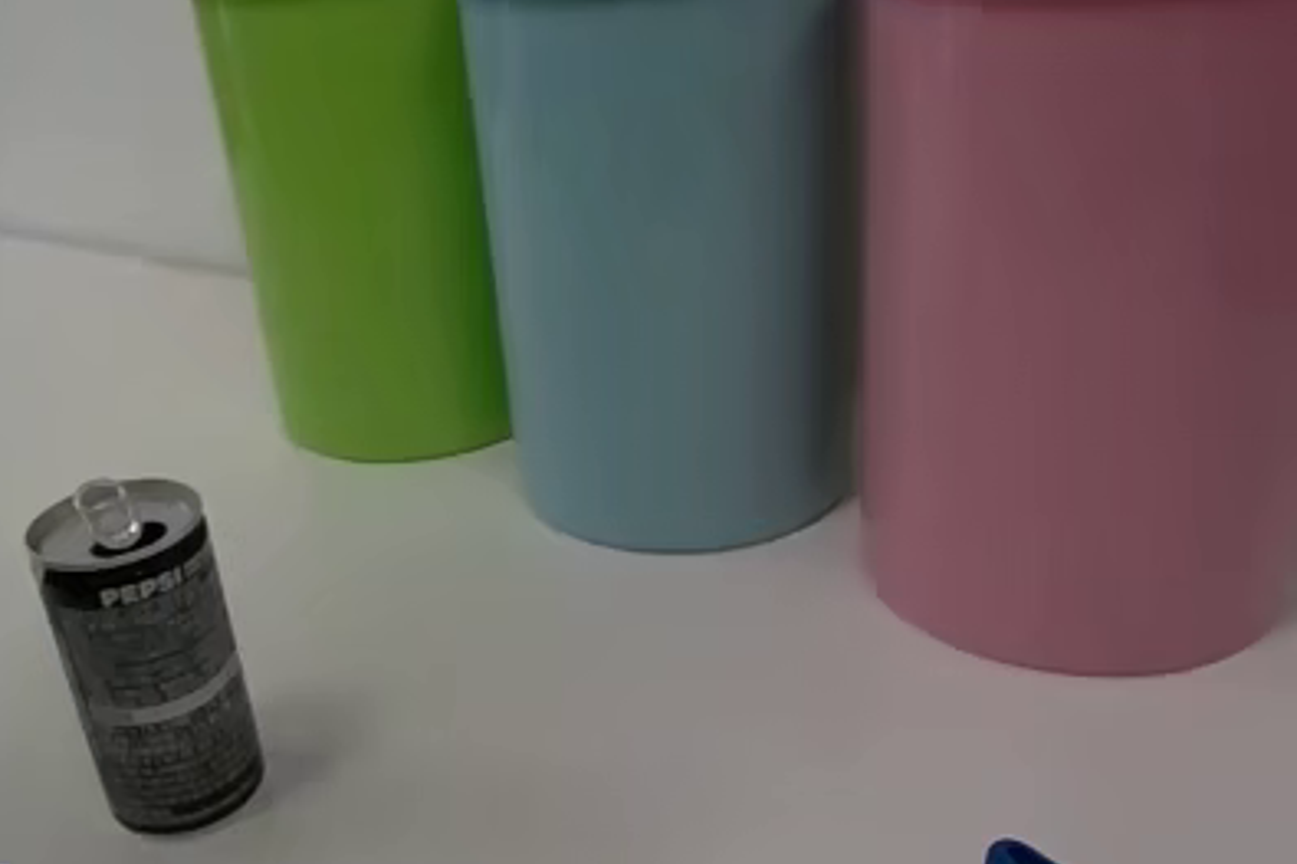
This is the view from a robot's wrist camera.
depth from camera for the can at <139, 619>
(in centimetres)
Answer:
37.0
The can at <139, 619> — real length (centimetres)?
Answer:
11.1
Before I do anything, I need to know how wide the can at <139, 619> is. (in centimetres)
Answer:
5.0
